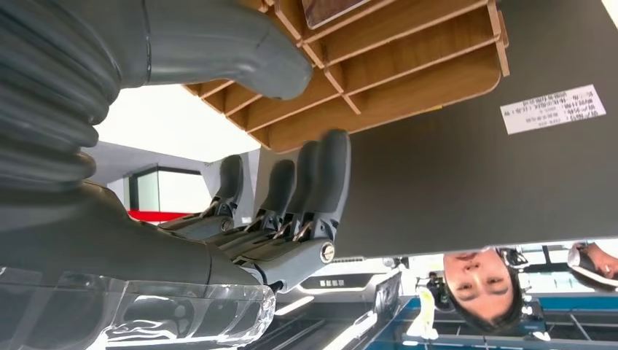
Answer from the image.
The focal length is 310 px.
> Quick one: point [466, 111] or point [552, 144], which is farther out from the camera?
Point [466, 111].
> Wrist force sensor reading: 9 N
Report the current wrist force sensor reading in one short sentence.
The wrist force sensor reads 9 N.
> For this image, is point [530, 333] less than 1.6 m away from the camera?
no
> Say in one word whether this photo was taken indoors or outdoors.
Indoors
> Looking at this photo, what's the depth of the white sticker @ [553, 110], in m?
I'd say 0.257 m.
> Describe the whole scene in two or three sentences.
A dark grey robotic hand with jointed fingers fills the left side, beside a brown wooden piece divided into compartments and a large dark grey surface with a white printed label. The view appears upside down, with one person's face and part of another person at the lower right. A bright room with white and blue areas is visible in the background.
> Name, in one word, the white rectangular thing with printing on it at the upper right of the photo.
Label
